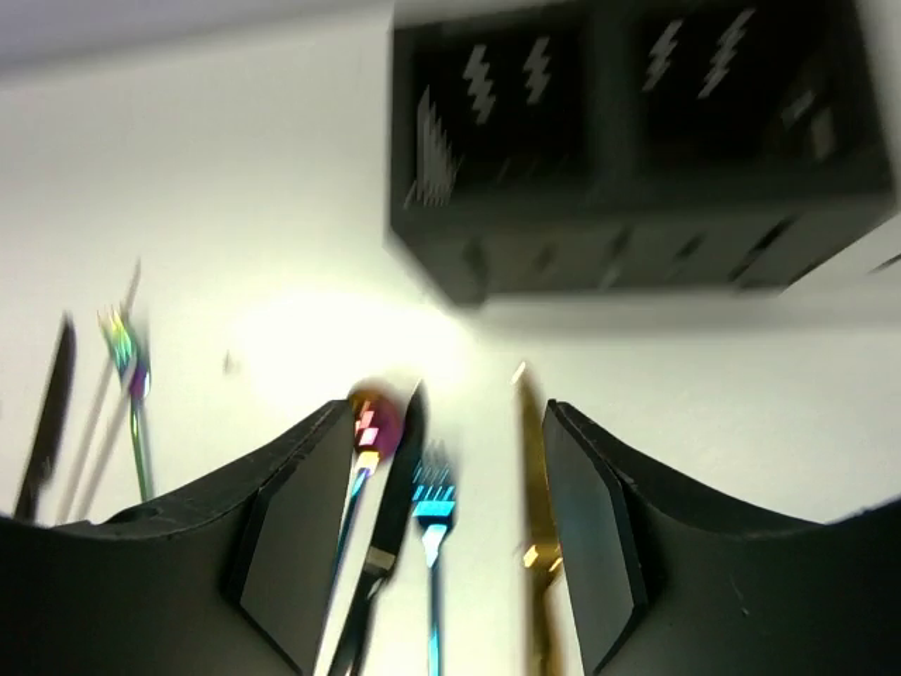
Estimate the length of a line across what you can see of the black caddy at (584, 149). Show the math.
Physical size ≈ 18.2 cm
Edges: (389, 162), (882, 131)
Size in the image = √((882 − 389)² + (162 − 131)²) = 494 px
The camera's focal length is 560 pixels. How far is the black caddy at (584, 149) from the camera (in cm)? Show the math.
Distance from the camera = focal length × physical size ÷ size in the image = 560 × 18.2 ÷ 494 = 20.6 cm
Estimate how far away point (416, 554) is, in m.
0.33
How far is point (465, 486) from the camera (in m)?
0.33
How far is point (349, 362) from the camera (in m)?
0.36
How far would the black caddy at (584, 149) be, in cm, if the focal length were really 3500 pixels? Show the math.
Distance from the camera = focal length × physical size ÷ size in the image = 3500 × 18.2 ÷ 494 = 128.9 cm
